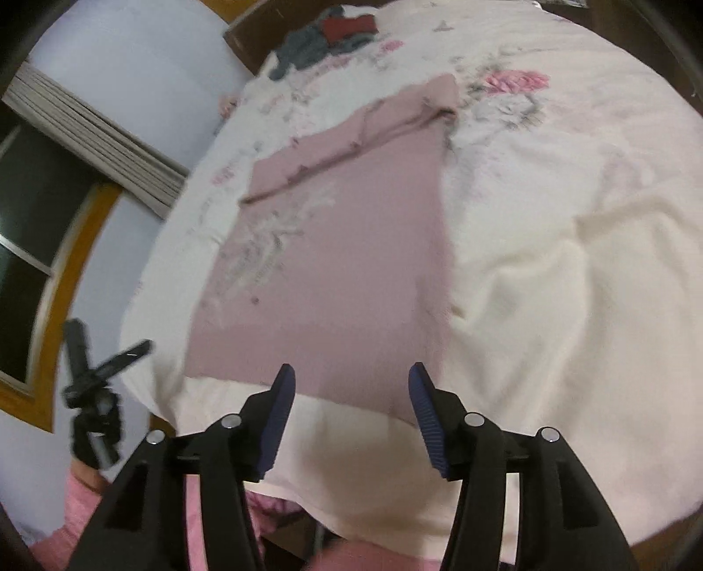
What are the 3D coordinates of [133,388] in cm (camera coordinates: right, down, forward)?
(-59.1, 24.4, 52.3)

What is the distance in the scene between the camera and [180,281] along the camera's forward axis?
54.0 cm

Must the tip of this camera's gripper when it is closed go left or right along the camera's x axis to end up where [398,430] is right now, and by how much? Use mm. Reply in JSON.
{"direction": "right", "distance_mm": 33}

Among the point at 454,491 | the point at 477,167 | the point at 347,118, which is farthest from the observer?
the point at 347,118

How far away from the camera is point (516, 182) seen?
0.20 m

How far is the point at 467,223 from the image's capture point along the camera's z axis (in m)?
0.22

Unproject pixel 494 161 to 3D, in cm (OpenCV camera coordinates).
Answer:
(14.7, -14.0, 22.4)

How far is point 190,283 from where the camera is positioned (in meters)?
0.50

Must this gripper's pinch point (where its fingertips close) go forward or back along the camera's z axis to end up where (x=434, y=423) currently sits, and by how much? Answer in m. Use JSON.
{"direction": "back", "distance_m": 0.050}

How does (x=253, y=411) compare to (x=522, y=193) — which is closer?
(x=253, y=411)

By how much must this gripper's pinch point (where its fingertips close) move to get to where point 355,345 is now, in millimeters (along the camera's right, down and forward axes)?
(2, 4, 98)

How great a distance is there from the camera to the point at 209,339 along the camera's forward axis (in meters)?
0.37

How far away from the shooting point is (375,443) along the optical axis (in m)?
0.19

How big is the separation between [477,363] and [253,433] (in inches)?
5.61

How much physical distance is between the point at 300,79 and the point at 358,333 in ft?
3.68

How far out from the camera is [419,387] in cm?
10.0

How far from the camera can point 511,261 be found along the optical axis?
17.0cm

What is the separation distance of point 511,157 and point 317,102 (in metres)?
0.63

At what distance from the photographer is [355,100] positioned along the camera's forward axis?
0.50 meters

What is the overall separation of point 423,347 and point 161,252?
911 millimetres

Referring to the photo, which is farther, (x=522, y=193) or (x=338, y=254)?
(x=338, y=254)

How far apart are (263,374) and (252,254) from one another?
206 mm

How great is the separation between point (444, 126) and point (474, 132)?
0.05 metres

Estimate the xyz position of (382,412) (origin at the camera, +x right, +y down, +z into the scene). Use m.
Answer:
(0.024, 0.088, 0.194)

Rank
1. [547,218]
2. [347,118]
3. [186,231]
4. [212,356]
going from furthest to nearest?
[186,231] > [347,118] > [212,356] > [547,218]

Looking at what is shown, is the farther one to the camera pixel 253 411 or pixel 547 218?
pixel 547 218

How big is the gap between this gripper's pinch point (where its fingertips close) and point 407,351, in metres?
0.08
